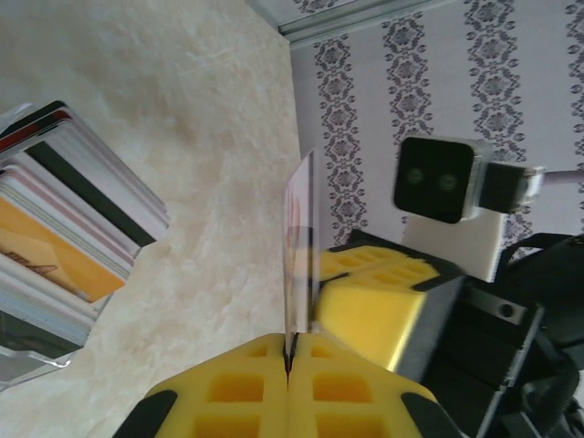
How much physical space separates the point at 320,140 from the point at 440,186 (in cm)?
54.8

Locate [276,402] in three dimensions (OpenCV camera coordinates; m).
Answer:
(-0.002, 0.030, 0.060)

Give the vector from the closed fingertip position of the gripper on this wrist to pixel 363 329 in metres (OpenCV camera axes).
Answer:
(0.027, 0.005, 0.035)

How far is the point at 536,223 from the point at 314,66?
0.49 m

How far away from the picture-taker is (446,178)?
18.0 cm

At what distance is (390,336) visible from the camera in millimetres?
129

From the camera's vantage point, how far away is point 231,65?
480mm

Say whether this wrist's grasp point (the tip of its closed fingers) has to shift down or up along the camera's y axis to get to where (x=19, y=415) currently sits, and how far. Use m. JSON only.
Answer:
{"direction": "down", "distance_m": 0.084}

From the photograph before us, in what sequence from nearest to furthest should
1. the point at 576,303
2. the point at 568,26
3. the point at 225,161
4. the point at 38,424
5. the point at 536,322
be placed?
the point at 536,322 < the point at 576,303 < the point at 38,424 < the point at 225,161 < the point at 568,26

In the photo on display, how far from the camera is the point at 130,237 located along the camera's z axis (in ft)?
0.72

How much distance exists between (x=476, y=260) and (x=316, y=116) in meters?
0.58

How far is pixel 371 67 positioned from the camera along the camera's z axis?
0.67 meters

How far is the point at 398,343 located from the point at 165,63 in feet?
1.15

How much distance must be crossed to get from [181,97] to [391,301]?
33.5 centimetres

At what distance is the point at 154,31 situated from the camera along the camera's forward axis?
351mm

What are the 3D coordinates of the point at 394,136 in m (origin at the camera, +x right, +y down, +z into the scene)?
(0.199, -0.157, 0.657)

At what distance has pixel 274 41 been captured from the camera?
618mm

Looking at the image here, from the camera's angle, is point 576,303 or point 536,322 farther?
point 576,303

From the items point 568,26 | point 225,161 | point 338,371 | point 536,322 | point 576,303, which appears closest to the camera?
point 338,371

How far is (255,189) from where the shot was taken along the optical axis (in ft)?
1.69

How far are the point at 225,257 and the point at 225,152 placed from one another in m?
0.13

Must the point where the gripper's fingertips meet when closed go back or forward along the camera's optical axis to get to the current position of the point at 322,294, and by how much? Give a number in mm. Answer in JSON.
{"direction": "forward", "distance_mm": 36}

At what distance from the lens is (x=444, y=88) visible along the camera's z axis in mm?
619

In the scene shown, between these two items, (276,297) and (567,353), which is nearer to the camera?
(567,353)

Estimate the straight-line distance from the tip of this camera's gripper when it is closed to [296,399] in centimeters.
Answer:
3.3

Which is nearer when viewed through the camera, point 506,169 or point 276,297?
point 506,169

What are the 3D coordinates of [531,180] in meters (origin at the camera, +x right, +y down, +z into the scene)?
(0.118, -0.020, 0.170)
